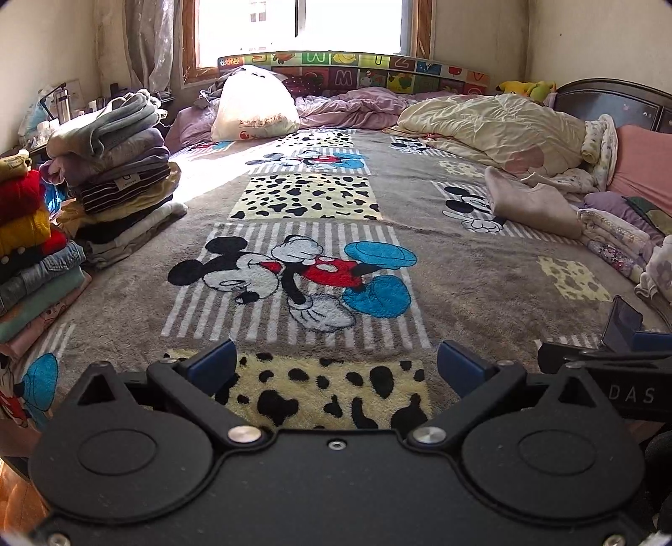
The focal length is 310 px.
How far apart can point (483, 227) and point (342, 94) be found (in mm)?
1313

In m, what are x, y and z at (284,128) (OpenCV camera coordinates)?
(-0.217, -0.590, 1.193)

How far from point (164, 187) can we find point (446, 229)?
0.569m

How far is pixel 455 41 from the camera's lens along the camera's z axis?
1.478 metres

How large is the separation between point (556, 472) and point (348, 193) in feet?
2.282

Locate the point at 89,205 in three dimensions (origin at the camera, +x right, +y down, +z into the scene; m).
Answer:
(-0.433, -0.114, 0.411)

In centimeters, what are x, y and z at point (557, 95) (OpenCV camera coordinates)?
(122.6, -97.2, 120.5)

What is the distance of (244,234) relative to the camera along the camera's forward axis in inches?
21.36

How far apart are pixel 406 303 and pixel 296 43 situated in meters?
1.890

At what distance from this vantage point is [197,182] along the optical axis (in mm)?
778

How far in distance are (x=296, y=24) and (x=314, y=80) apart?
42.4 centimetres

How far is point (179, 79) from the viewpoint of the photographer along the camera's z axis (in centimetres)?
154.9

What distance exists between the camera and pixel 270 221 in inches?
23.02

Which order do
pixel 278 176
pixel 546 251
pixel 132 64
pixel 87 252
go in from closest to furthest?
pixel 87 252
pixel 546 251
pixel 278 176
pixel 132 64

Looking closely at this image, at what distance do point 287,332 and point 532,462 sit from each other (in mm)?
336

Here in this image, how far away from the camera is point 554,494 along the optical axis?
3.5cm

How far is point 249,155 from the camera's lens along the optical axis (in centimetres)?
99.8

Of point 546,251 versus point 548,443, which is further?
point 546,251

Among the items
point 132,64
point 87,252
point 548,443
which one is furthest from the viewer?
point 132,64

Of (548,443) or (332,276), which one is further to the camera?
(332,276)

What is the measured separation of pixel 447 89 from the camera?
1657 mm

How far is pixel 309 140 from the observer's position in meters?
1.153

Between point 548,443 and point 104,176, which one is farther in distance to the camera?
point 104,176
